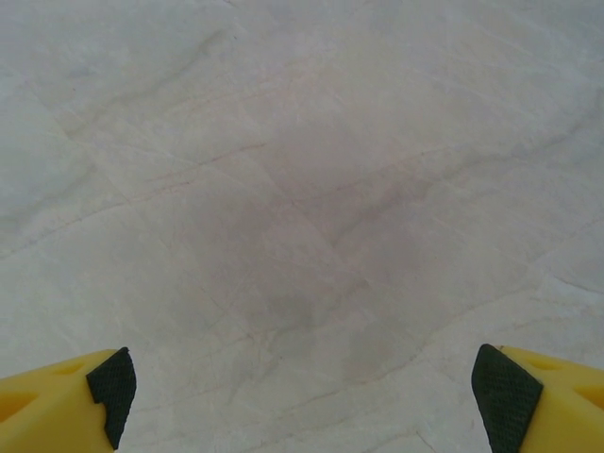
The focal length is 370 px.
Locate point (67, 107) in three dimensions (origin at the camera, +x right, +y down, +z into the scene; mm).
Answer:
(-114, -60, 183)

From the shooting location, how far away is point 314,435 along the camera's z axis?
151mm

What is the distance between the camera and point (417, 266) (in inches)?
6.72

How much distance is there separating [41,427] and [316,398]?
4.43 inches

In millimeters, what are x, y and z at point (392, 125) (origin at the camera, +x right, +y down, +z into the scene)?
(48, -52, 188)

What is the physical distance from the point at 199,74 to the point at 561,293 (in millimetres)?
206

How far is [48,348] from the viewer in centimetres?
15.4

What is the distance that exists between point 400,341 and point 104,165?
15.9 cm

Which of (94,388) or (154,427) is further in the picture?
(154,427)

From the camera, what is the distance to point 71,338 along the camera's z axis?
0.511 feet

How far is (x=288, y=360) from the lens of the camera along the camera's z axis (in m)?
0.16

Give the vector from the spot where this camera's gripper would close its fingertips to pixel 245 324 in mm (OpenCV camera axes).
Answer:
(-24, 7, 68)

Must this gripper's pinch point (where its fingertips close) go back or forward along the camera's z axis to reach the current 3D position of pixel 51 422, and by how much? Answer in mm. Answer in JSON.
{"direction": "back", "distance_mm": 29}

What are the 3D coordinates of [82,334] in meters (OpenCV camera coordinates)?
(-0.091, 0.045, 0.156)

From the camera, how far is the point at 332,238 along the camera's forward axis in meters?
0.17

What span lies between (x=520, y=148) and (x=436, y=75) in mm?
58

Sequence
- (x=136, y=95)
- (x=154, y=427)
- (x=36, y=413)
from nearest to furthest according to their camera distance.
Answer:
(x=36, y=413), (x=154, y=427), (x=136, y=95)

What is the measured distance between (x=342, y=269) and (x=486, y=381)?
87 millimetres

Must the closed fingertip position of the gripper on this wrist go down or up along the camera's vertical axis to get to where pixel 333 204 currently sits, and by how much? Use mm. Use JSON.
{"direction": "up", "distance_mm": 46}

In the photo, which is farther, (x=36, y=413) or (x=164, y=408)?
(x=164, y=408)

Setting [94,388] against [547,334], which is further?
[547,334]

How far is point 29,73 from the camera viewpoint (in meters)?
0.19

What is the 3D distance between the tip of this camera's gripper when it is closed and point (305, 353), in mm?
69

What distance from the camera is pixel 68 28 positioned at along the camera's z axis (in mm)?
194

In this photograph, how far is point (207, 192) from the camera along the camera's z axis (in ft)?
0.57

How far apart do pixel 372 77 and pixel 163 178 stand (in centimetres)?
11.9

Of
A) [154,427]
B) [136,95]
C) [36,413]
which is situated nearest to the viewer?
[36,413]
